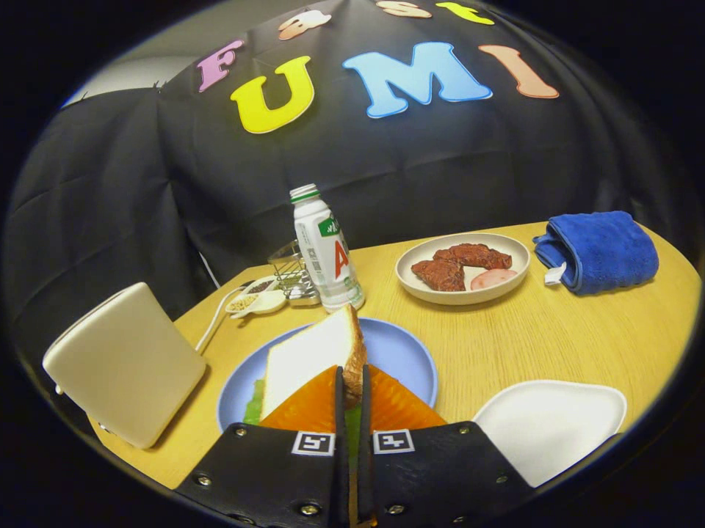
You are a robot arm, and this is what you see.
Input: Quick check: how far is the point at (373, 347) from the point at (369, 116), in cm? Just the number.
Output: 61.8
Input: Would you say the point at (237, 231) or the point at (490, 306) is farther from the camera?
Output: point at (237, 231)
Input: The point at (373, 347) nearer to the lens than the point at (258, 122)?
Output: Yes
